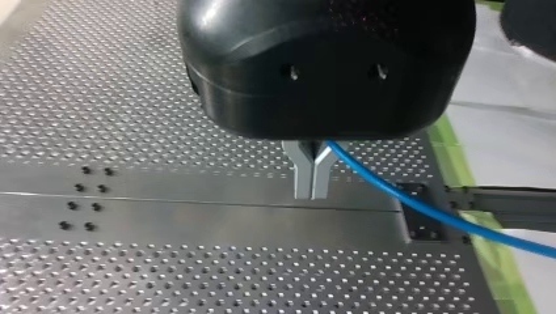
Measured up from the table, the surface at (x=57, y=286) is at 0.00 m.
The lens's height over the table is 0.45 m.
